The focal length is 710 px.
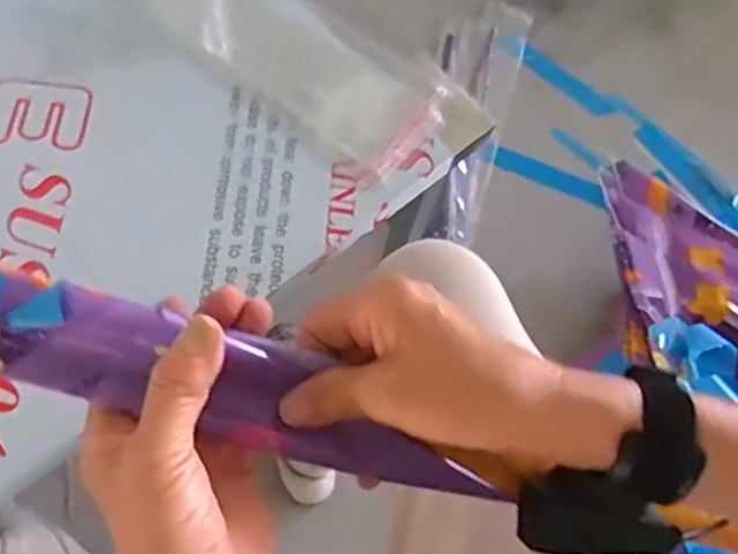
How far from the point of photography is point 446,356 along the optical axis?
1.015ft

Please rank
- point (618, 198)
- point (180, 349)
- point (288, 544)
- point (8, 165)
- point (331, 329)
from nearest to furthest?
1. point (180, 349)
2. point (331, 329)
3. point (8, 165)
4. point (288, 544)
5. point (618, 198)

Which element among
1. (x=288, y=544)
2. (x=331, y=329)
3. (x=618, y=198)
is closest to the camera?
(x=331, y=329)

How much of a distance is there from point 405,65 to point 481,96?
54.0cm

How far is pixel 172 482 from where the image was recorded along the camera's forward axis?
0.28 meters

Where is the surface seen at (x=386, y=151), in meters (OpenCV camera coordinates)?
(0.015, -0.113, 0.636)

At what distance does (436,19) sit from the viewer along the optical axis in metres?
1.26

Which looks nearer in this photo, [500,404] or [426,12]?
[500,404]

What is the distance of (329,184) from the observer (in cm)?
62.3

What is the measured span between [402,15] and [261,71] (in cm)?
67.0

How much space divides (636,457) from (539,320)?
30.68 inches

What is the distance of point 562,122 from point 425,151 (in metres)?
0.62

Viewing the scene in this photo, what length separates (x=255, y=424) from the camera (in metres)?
0.34

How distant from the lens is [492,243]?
147.6 cm

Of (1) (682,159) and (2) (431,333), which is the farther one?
(1) (682,159)

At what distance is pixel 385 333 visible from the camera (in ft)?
1.05

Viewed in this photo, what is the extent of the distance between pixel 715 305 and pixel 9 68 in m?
0.90

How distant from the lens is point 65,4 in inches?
25.54

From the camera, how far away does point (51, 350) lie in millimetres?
311

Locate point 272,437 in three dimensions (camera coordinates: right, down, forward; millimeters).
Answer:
(-46, 76, 337)

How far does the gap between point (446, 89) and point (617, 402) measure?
42.9cm

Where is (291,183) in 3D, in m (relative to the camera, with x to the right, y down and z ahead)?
(-0.069, -0.082, 0.620)

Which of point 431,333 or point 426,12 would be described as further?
point 426,12
